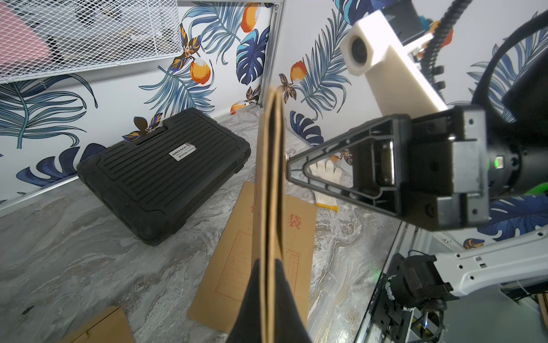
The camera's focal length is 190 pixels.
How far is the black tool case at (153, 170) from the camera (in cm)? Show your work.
Physical size ≈ 36.2 cm
Opposite edges: (112, 211), (209, 118)
Size in pixels = √((209 - 112)² + (211 - 118)²) = 134 px
Distance from the camera = focal length · physical size / size in pixels = 190 · 36.2 / 134 = 51.3 cm
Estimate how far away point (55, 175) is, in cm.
49.3
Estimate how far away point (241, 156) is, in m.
0.58
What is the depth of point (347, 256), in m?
0.52
